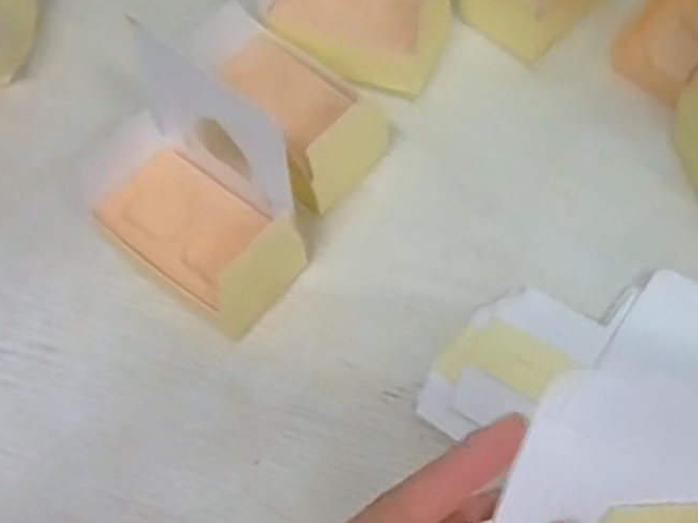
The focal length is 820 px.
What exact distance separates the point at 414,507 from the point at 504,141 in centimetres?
30.9

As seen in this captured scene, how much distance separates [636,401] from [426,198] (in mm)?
163

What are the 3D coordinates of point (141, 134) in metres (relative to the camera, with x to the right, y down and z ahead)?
(-0.103, -0.063, 0.455)

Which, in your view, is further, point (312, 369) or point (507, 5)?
point (507, 5)

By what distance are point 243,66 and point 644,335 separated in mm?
268

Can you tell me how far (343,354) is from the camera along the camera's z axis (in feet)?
1.386

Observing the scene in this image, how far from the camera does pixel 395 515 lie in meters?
0.213

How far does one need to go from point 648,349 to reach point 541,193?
0.368 feet

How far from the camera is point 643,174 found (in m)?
0.465

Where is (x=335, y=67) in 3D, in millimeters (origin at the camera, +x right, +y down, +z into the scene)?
(-5, -110, 499)

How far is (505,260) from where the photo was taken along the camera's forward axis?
441 mm

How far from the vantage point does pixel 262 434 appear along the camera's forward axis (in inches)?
16.15

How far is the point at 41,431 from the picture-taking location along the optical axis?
1.413 ft

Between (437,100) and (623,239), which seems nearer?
(623,239)

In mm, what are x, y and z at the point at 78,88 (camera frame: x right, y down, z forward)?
(-148, -94, 503)

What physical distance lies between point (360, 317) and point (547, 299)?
100 millimetres

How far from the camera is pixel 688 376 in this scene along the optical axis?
0.393 metres

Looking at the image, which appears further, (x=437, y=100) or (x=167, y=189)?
(x=437, y=100)

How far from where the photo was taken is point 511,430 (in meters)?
0.218

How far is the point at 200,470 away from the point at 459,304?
0.511ft

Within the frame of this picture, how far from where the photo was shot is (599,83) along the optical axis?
496 millimetres
